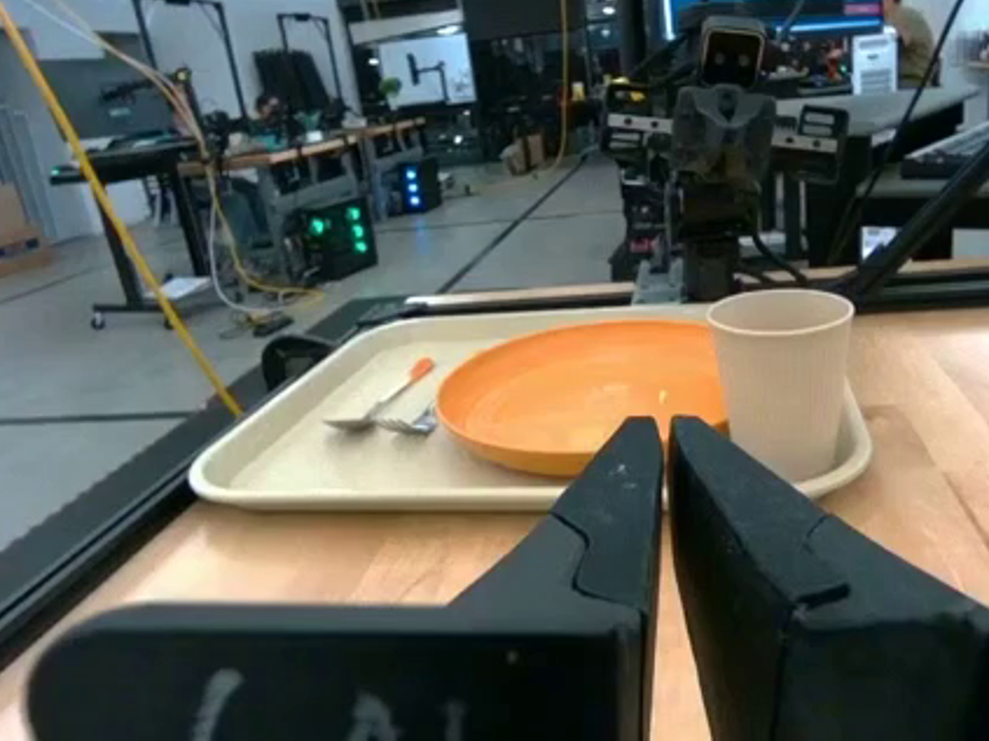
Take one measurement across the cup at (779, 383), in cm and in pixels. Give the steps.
Real size ≈ 7.2 cm
Opposite edges: (721, 376), (843, 391)
Size in pixels = √((843 − 721)² + (391 − 376)²) = 123 px
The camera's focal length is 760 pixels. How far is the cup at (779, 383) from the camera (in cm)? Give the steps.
Distance from the camera = focal length × real size ÷ size in pixels = 760 × 7.2 ÷ 123 = 44.5 cm
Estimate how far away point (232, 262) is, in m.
4.733
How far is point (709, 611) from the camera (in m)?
0.082
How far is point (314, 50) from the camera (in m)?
5.871
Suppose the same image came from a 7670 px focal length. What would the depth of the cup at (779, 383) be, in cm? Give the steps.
Distance from the camera = focal length × real size ÷ size in pixels = 7670 × 7.2 ÷ 123 = 449.0 cm
